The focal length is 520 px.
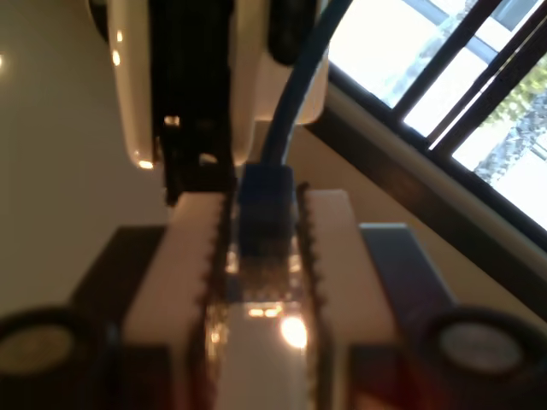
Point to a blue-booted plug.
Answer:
[266,214]

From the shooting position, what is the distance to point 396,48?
6.346 feet

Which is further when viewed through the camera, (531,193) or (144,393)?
(531,193)

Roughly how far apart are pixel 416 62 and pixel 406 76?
0.201ft

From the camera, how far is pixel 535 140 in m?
1.949

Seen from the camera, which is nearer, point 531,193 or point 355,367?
point 355,367

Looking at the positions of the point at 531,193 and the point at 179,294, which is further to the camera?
the point at 531,193

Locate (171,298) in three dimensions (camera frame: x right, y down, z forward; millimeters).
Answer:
(-15, 14, 79)

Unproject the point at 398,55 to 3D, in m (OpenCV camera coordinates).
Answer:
(0.473, -0.569, 1.944)

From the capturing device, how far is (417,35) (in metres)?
1.892

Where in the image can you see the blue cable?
(295, 95)

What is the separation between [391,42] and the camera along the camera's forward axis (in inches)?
75.97

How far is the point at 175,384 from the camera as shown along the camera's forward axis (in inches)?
2.79

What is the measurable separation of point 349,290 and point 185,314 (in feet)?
0.082

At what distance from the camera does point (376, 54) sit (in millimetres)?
1967

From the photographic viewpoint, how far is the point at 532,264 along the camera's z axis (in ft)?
6.714

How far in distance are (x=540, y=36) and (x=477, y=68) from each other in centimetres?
22.3

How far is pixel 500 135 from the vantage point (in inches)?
77.96

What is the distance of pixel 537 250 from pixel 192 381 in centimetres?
224.0
